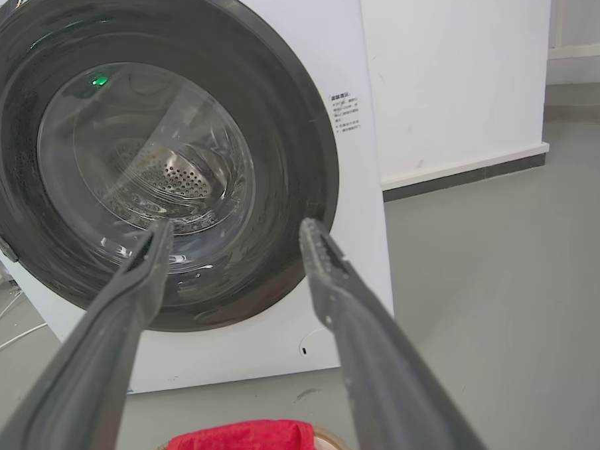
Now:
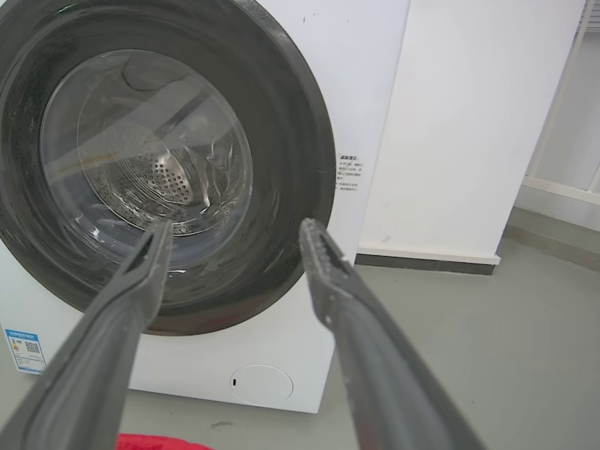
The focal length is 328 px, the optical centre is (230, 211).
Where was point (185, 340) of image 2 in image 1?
[243, 325]
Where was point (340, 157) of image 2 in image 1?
[331, 99]
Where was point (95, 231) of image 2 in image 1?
[122, 250]
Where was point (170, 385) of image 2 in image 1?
[245, 370]
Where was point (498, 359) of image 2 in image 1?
[575, 250]
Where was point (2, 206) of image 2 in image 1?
[35, 254]
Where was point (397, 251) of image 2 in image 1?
[435, 173]
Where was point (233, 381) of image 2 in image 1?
[303, 351]
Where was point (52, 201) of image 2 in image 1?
[76, 236]
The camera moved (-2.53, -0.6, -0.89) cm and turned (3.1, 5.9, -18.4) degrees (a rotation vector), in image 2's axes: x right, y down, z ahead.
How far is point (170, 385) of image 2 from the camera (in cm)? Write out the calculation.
Match in image 1: (245, 370)
Lens distortion: small
With the camera's turn undone = (245, 370) rotated by (-3.1, -5.9, 18.4) degrees = (156, 385)
Disparity in x = 156 − 170 = -14 px
Pixels from centre = 156 − 230 = -74 px
Depth = (focal length × move right − pixels from centre × move ahead) / disparity = (328 × (-2.53) − (-74) × (-0.89)) / (-14) = (-829.84 − 65.86) / (-14) = -895.7 / (-14) = 64.0 cm
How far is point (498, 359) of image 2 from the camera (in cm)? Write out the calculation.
Match in image 1: (575, 250)
Lens distortion: too large to triangulate
Estimated depth ≈ 74.8 cm
